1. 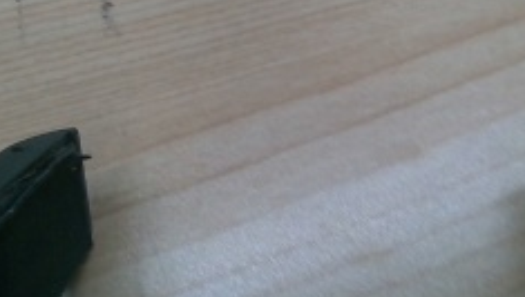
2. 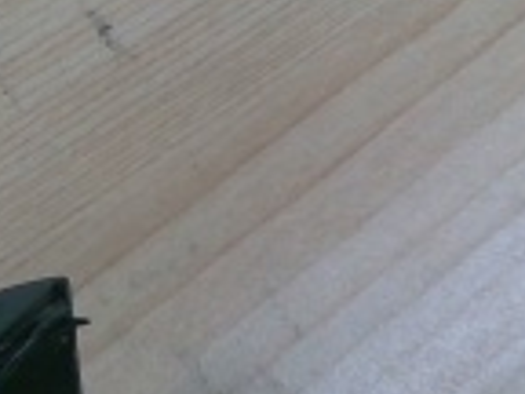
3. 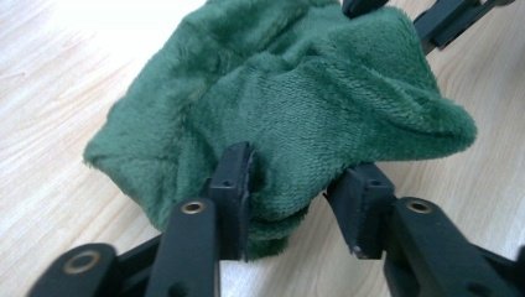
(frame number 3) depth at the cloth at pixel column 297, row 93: 9.2 cm
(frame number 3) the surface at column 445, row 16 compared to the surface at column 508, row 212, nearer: the surface at column 445, row 16
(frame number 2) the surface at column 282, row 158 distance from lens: 13.7 cm
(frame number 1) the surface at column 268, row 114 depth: 10.8 cm
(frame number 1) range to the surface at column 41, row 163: 7.3 cm
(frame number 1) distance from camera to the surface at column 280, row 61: 11.3 cm
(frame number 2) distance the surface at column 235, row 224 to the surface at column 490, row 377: 4.8 cm
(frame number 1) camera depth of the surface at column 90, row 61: 11.5 cm
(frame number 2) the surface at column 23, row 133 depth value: 15.0 cm
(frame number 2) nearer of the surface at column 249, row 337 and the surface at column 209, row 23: the surface at column 249, row 337
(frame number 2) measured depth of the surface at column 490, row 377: 11.3 cm
